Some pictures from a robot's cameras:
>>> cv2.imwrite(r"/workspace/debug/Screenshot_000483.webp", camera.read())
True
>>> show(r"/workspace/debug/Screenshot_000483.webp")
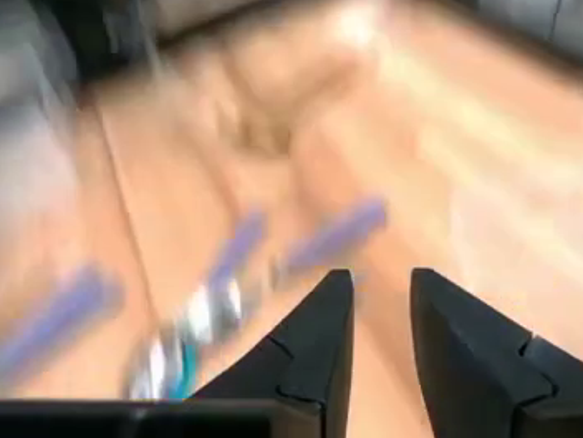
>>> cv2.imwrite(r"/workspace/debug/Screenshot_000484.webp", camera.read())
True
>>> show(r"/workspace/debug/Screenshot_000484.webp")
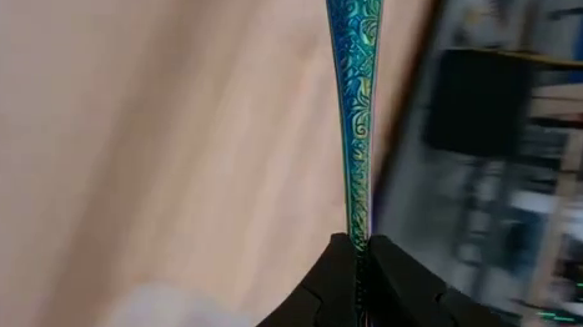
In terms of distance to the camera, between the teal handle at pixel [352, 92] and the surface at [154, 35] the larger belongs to the surface at [154, 35].
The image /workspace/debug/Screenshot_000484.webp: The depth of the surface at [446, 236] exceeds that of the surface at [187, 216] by two hundred sixty-six centimetres.
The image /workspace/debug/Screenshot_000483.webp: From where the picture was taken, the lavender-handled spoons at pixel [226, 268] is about thirty-eight centimetres away.
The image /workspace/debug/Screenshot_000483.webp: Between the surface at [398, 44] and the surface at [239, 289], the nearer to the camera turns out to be the surface at [239, 289].
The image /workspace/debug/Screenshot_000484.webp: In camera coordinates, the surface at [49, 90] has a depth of nineteen centimetres.
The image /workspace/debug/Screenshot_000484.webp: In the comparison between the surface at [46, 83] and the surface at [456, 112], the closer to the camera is the surface at [46, 83].
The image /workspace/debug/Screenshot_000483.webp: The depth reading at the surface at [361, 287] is thirty-four centimetres.
